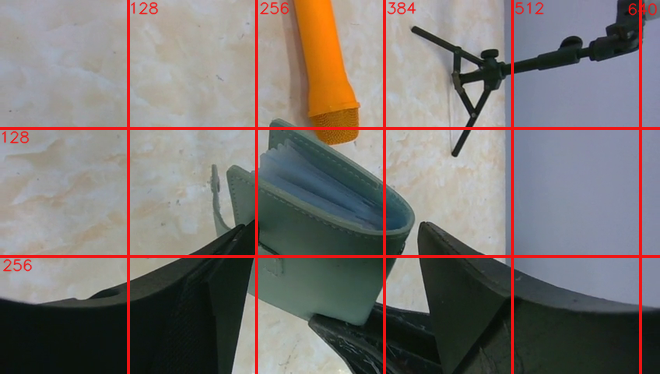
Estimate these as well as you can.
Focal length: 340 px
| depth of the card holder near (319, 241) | 141mm |
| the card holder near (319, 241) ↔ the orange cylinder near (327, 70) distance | 204mm |
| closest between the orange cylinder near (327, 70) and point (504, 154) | the orange cylinder near (327, 70) |
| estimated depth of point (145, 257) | 246mm |
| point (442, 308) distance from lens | 115mm |
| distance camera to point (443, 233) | 127mm |
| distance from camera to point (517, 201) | 654mm |
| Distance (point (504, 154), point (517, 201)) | 106mm |
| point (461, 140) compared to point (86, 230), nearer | point (86, 230) |
